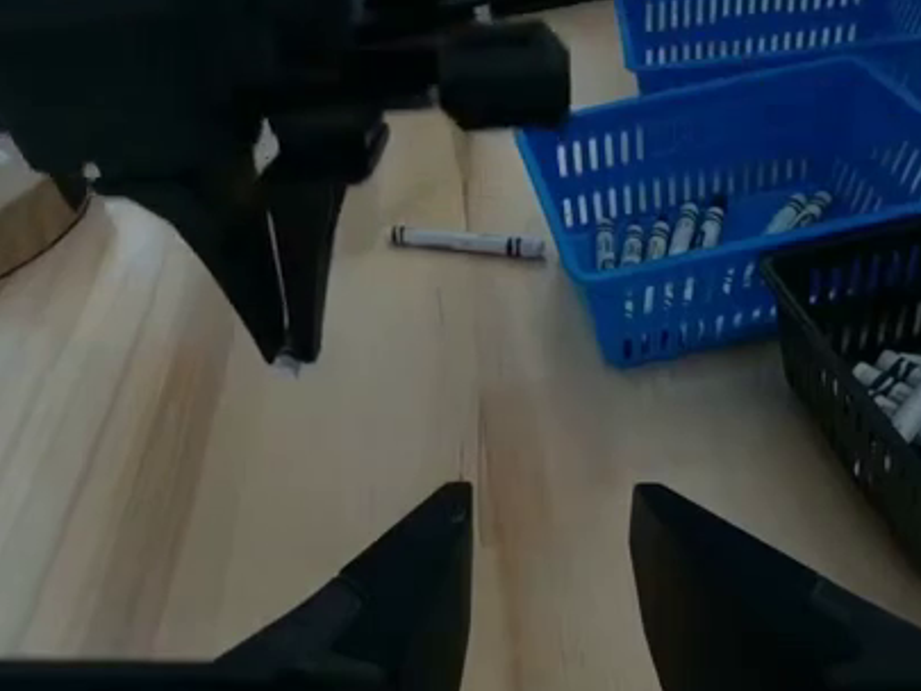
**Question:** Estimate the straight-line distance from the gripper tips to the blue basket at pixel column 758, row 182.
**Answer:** 0.279 m from the fingertips.

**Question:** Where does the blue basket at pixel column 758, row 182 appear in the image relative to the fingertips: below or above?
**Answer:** The blue basket at pixel column 758, row 182 appears above the fingertips in the image.

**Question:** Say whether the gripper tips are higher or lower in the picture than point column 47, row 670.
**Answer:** The gripper tips are higher in the picture.

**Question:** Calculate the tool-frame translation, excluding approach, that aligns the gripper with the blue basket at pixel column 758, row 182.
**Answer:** Move the gripper 0.111 m right and 0.031 m up.

